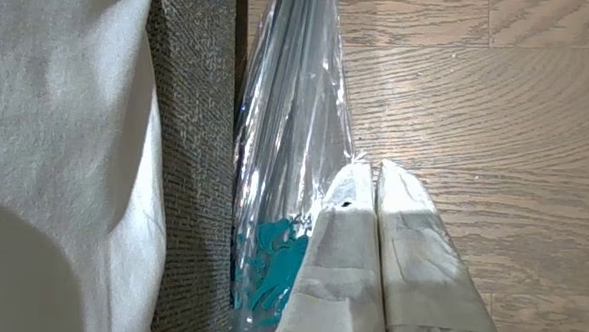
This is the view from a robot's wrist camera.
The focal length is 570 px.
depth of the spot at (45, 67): 0.197 m.
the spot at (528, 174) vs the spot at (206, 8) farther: The spot at (528, 174).
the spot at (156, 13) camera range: 0.301 m.
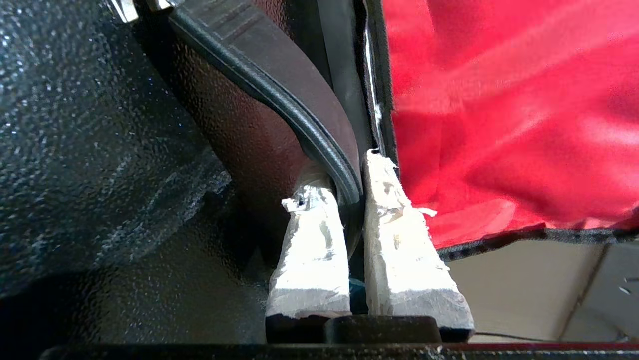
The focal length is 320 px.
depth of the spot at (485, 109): 0.209 m.
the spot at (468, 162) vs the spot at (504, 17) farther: The spot at (468, 162).
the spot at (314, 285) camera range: 0.069 m.
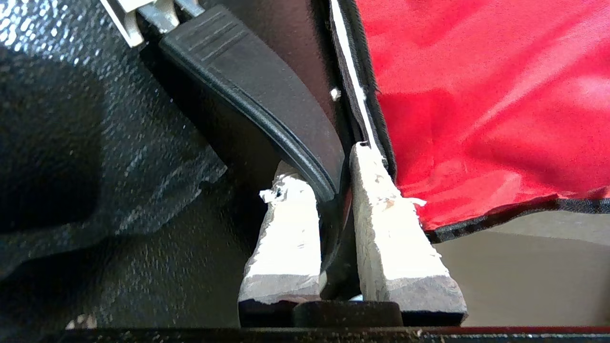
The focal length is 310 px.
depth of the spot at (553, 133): 0.205 m.
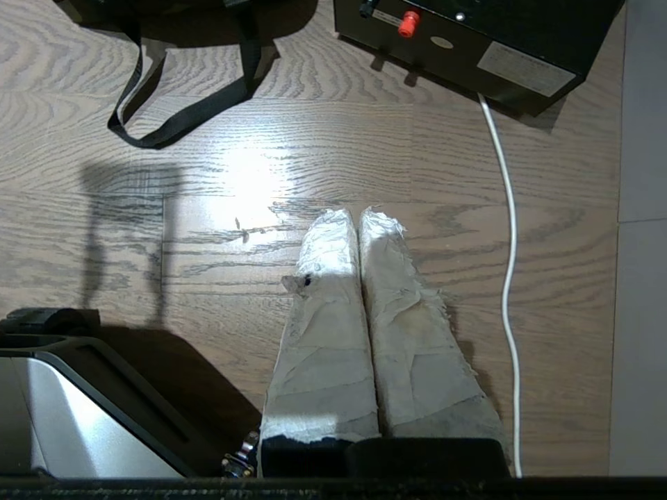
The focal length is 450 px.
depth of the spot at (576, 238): 0.576 m.
